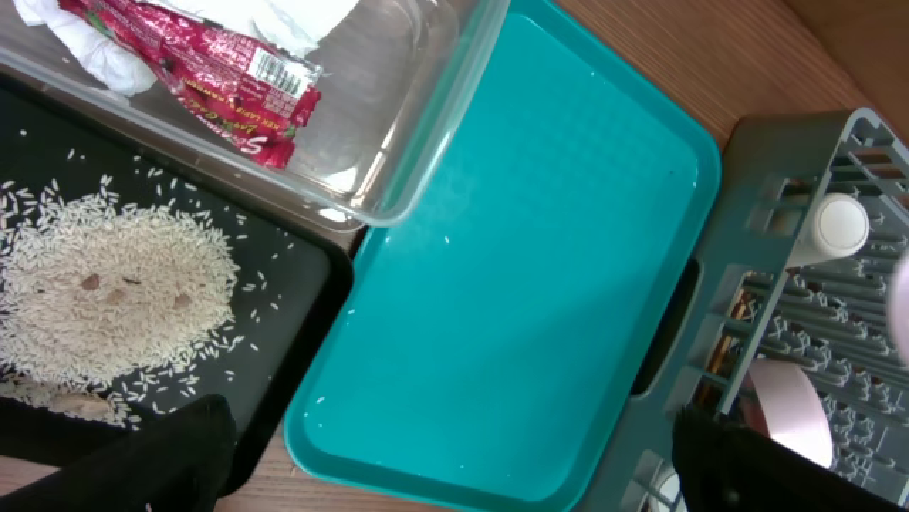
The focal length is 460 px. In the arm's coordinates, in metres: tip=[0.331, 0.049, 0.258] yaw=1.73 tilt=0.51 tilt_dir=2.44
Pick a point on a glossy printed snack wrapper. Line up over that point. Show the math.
Glossy printed snack wrapper: at (245, 87)
Spot straight below the gripper: (314, 258)
Error right in the picture ≈ -0.041 m
Error up in the picture ≈ 0.109 m
Picture right, in the arm's axes = (cos(yaw), sin(yaw)) = (cos(1.73), sin(1.73)) = (-0.159, 0.987)
Picture up, in the arm's axes = (-sin(yaw), cos(yaw)) = (-0.987, -0.159)
Move = error right × picture right + error up × picture up = -0.041 × (-0.159, 0.987) + 0.109 × (-0.987, -0.159) = (-0.101, -0.058) m
Goal = tip + move = (0.331, 0.049) + (-0.101, -0.058) = (0.230, -0.009) m
Length of the move = √((-0.101)² + (-0.058)²) = 0.116 m
Lined up before the move (within 0.02 m)? 0.116 ≥ 0.02, so no
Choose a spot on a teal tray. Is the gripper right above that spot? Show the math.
Teal tray: at (462, 396)
Spot straight below the gripper: (314, 258)
Error right in the picture ≈ 0.120 m
Error up in the picture ≈ -0.126 m
Picture right, in the arm's axes = (cos(yaw), sin(yaw)) = (cos(1.73), sin(1.73)) = (-0.159, 0.987)
Picture up, in the arm's axes = (-sin(yaw), cos(yaw)) = (-0.987, -0.159)
Move = error right × picture right + error up × picture up = 0.120 × (-0.159, 0.987) + (-0.126) × (-0.987, -0.159) = (0.105, 0.138) m
Goal = tip + move = (0.331, 0.049) + (0.105, 0.138) = (0.436, 0.187) m
Length of the move = √(0.105² + 0.138²) = 0.173 m
Lined up (within 0.02 m)? 0.173 ≥ 0.02, so no
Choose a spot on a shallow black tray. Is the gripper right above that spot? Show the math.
Shallow black tray: at (46, 438)
Spot straight below the gripper: (314, 258)
Error right in the picture ≈ -0.166 m
Error up in the picture ≈ -0.106 m
Picture right, in the arm's axes = (cos(yaw), sin(yaw)) = (cos(1.73), sin(1.73)) = (-0.159, 0.987)
Picture up, in the arm's axes = (-sin(yaw), cos(yaw)) = (-0.987, -0.159)
Move = error right × picture right + error up × picture up = -0.166 × (-0.159, 0.987) + (-0.106) × (-0.987, -0.159) = (0.131, -0.147) m
Goal = tip + move = (0.331, 0.049) + (0.131, -0.147) = (0.462, -0.098) m
Length of the move = √(0.131² + (-0.147)²) = 0.197 m
Lined up (within 0.02 m)? 0.197 ≥ 0.02, so no
